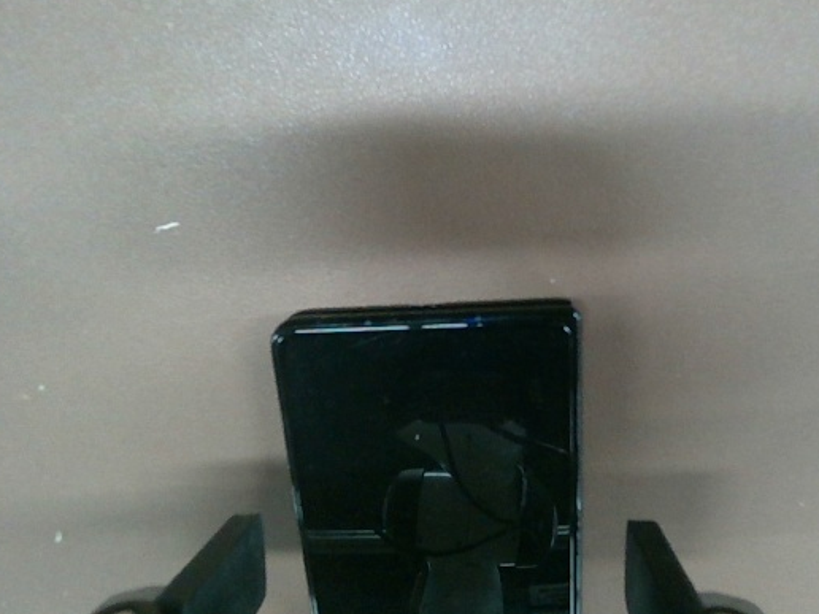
Q1. How big a vertical shift, in the end effector's frame, aims the gripper at the phone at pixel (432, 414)?
A) up by 3.7 cm
B) down by 3.7 cm
A1. A)

Q2. How far should you strafe to line up with the phone?
A2. left by 0.3 cm

Q3. camera to the phone distance pls
A) 14.4 cm
B) 28.4 cm
C) 7.4 cm
D) 55.7 cm
A3. A)

